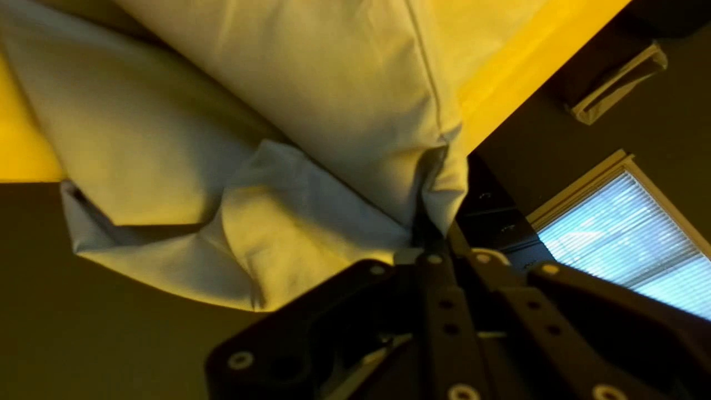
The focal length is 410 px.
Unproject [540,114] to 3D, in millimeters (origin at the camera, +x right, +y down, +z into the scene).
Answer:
(1101, -528, 2474)

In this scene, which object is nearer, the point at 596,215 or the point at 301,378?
the point at 301,378

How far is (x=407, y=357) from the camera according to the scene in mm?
89

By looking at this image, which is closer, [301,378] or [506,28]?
[301,378]

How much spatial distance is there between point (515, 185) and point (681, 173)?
82.8cm

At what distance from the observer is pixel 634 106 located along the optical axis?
2.137m

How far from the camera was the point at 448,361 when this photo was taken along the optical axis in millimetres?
77

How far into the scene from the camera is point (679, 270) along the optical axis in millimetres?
2117

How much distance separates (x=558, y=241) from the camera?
2505mm

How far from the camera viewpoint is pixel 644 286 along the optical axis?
2.233 m

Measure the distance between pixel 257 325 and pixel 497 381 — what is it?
2.14 inches

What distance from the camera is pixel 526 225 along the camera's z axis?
2245 millimetres

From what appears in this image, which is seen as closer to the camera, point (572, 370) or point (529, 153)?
point (572, 370)

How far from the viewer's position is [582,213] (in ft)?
7.850

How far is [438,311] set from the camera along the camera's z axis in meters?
0.095

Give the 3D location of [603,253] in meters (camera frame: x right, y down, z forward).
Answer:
(1.411, 0.297, 2.352)

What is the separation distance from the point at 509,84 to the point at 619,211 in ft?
7.408

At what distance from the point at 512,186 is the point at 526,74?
2.326 m

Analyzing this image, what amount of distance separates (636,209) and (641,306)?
2.544m

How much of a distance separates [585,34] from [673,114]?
2.117m

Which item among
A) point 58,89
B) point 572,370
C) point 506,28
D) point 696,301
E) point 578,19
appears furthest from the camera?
point 696,301

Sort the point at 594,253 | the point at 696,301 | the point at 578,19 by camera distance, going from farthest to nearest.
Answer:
the point at 594,253, the point at 696,301, the point at 578,19

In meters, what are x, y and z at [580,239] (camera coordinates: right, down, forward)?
(1.319, 0.227, 2.424)
